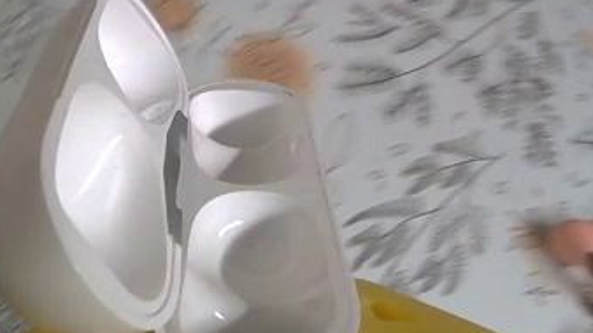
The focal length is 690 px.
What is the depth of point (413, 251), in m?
0.204
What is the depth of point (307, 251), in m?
0.077
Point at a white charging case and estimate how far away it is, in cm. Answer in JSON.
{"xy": [146, 204], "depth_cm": 7.3}
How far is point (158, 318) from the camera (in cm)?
6.4
